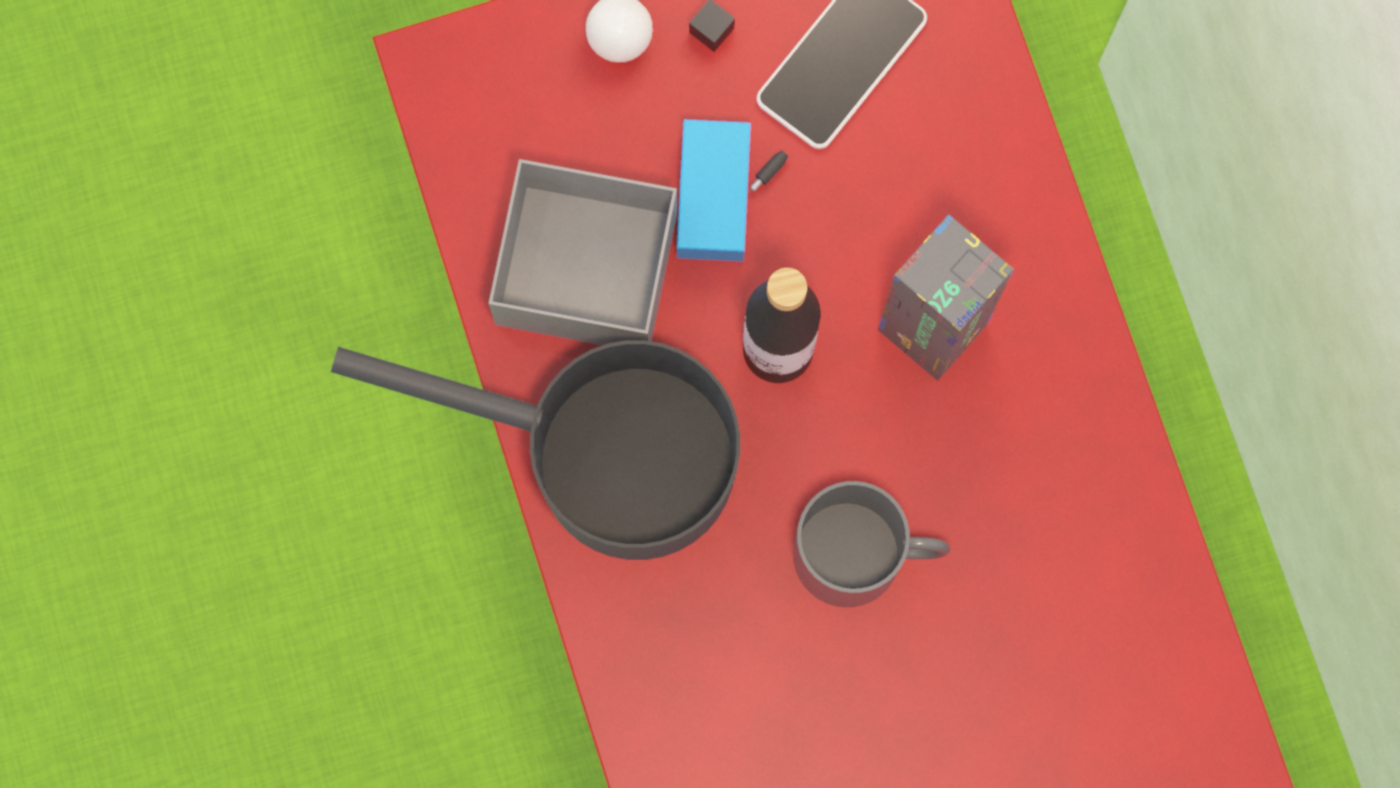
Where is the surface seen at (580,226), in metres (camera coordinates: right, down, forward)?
(-0.102, -0.142, 2.433)

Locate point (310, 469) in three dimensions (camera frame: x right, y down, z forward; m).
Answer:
(-0.449, 0.087, 3.296)

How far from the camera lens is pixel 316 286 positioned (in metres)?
3.337

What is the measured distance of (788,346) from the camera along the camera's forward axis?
227.1 centimetres

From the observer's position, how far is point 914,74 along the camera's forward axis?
2.462m

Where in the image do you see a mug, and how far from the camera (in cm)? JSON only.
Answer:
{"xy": [855, 544], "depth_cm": 238.1}

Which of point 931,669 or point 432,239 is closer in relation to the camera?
point 931,669

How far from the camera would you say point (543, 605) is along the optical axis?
3267 millimetres

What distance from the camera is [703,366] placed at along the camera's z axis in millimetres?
2316

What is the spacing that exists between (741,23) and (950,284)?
1.244 ft

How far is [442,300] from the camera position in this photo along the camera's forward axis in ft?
10.939

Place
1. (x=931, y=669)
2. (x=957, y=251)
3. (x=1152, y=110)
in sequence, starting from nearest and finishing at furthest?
(x=957, y=251)
(x=931, y=669)
(x=1152, y=110)

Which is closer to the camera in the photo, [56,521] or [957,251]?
[957,251]

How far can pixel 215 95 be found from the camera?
3.380m

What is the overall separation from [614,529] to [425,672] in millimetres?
925

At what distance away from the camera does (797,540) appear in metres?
2.283

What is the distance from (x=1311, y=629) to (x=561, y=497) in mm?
1181

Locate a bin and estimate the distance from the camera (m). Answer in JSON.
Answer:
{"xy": [583, 255], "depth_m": 2.428}

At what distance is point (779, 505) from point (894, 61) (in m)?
0.397
